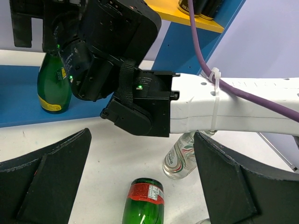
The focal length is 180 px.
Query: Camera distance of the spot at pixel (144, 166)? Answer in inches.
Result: 16.3 in
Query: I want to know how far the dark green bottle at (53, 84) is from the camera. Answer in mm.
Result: 357 mm
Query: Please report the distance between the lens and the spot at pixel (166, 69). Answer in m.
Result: 0.637 m
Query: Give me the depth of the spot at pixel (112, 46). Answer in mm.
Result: 173 mm
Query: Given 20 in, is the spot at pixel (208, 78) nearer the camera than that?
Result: yes
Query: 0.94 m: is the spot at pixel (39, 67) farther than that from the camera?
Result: no
